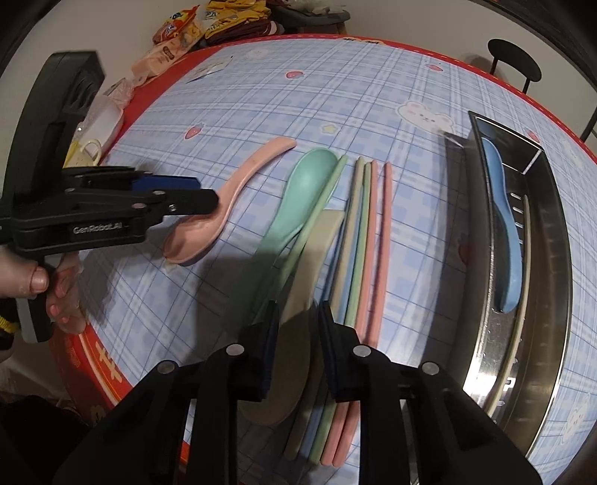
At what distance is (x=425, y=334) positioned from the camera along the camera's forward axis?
12.2 cm

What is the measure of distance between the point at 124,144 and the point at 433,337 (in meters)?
0.51

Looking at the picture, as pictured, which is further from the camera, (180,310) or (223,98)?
(223,98)

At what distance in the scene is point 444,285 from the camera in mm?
130

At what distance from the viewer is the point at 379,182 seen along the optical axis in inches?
6.60

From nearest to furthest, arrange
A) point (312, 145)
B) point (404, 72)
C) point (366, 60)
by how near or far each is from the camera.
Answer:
point (312, 145)
point (404, 72)
point (366, 60)

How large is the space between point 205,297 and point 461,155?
256 mm

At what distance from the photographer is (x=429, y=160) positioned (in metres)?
0.17

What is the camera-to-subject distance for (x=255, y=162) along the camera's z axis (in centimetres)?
17.5

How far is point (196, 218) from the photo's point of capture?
169 millimetres

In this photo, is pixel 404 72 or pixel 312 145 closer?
pixel 312 145

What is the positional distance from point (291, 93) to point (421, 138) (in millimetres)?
164

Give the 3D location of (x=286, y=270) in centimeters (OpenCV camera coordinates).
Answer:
(-0.6, 1.3, 13.1)

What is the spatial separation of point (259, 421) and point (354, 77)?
1.182ft

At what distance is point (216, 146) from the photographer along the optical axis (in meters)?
0.22

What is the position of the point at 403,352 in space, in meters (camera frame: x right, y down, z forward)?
(0.066, 0.065, 0.121)

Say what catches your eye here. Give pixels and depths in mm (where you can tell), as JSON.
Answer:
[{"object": "steel tray", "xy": [549, 298]}, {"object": "blue spoon", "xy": [513, 267]}, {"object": "beige spoon", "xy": [298, 317], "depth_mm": 123}, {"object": "pink spoon", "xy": [223, 208], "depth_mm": 172}, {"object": "green spoon", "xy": [298, 194], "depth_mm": 167}]

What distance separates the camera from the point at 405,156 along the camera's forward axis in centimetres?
17.2
